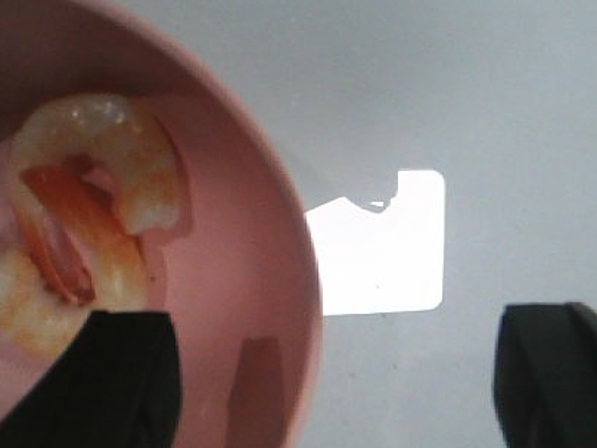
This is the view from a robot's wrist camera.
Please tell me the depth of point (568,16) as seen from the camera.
It's about 19.6 centimetres away.
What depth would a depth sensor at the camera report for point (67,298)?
It's about 19.3 centimetres away.
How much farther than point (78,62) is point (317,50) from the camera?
About 2.7 centimetres further away.
